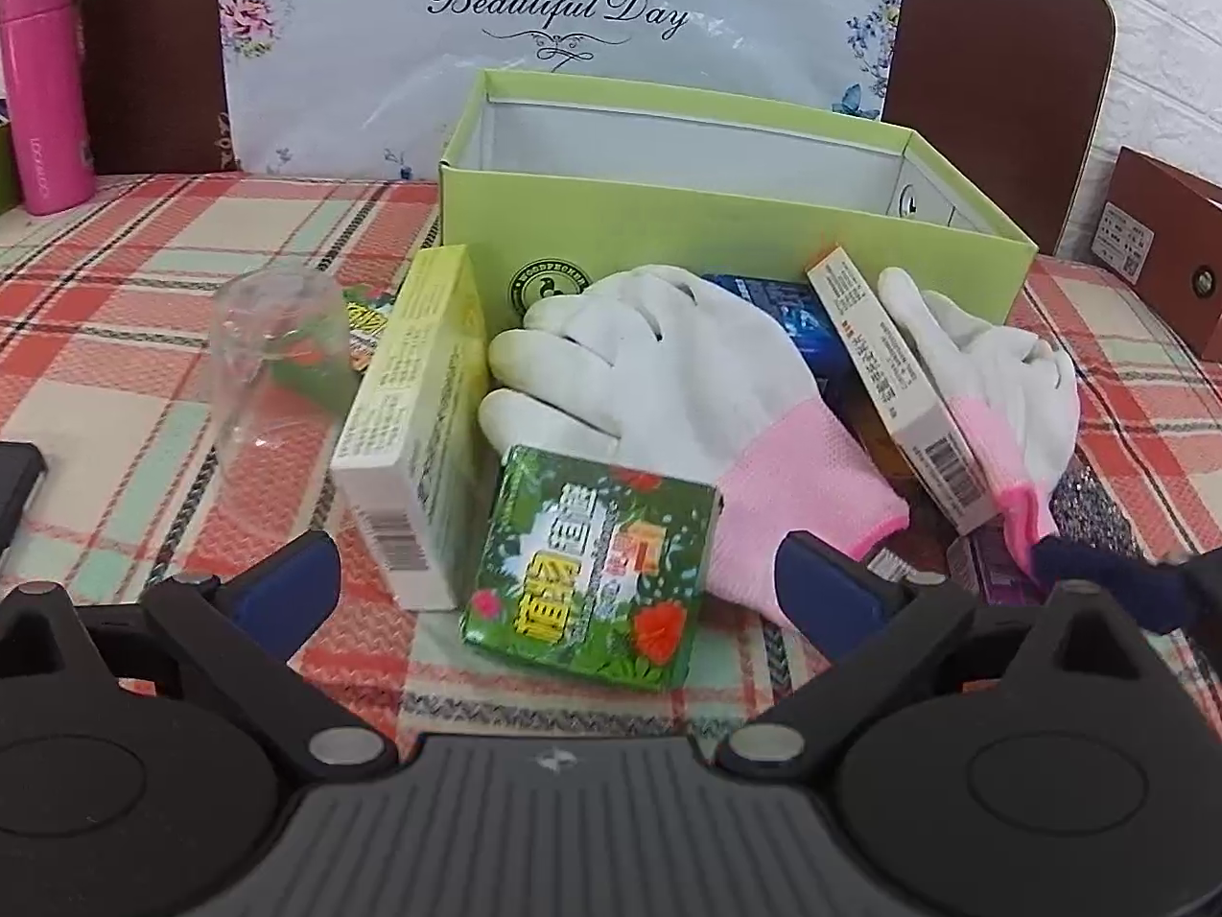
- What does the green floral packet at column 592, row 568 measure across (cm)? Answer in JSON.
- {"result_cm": 6.3}
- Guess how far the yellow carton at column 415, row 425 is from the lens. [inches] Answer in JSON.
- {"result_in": 7.7}
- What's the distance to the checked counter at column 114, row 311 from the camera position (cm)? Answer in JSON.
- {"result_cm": 32.7}
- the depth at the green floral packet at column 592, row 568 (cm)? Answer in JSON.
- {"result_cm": 19.3}
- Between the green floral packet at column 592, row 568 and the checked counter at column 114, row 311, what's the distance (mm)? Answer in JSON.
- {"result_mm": 290}
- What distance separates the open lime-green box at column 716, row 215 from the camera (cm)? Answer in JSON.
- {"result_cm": 28.0}
